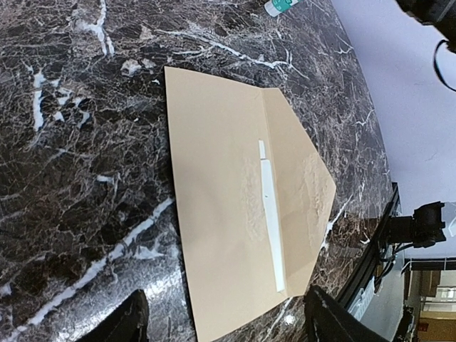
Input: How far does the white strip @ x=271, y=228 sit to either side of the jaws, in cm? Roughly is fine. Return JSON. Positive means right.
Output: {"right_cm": 4}
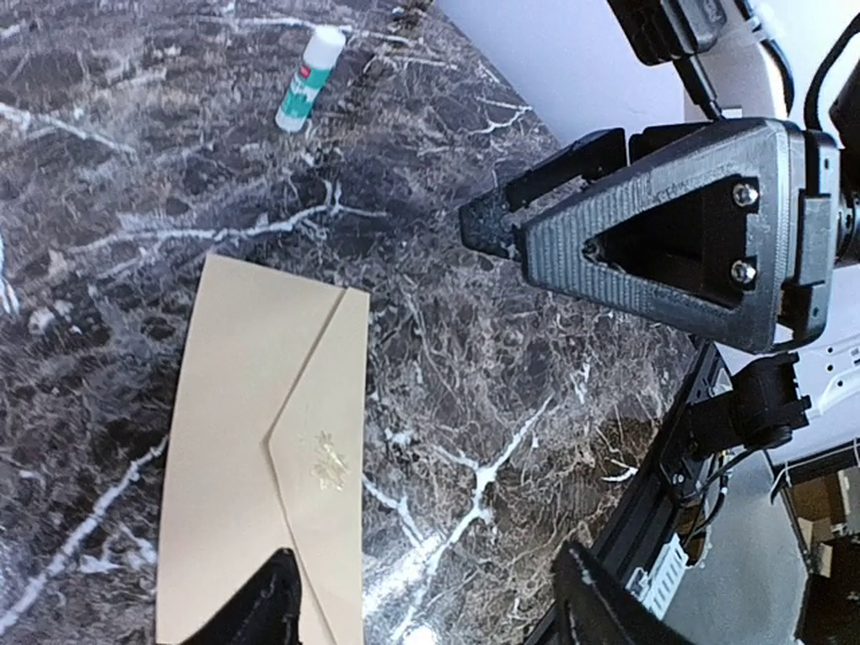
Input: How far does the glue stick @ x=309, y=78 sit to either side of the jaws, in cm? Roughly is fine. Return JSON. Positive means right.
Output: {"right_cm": -8}
